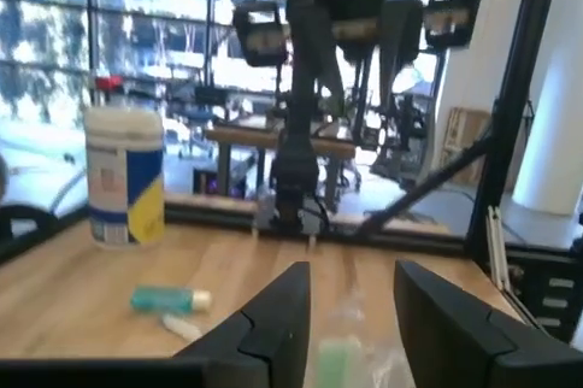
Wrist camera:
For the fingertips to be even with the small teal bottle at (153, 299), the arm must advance 0.30 m.
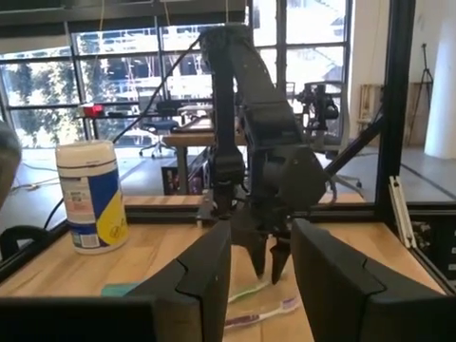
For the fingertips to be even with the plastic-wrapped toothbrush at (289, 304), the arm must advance 0.26 m.
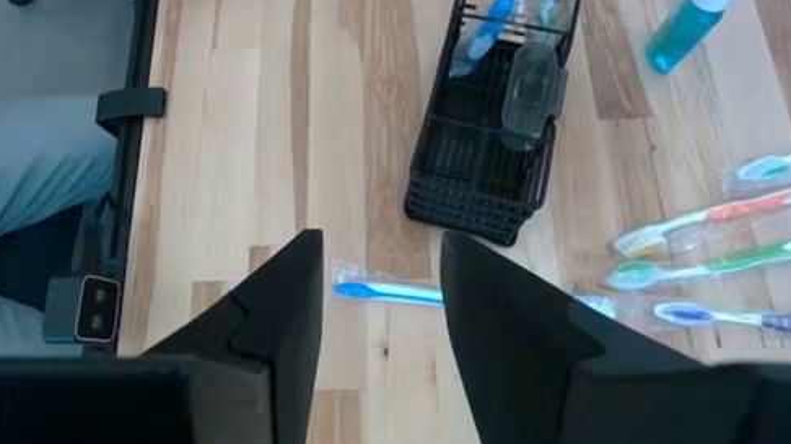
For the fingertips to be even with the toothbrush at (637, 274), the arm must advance 0.21 m.
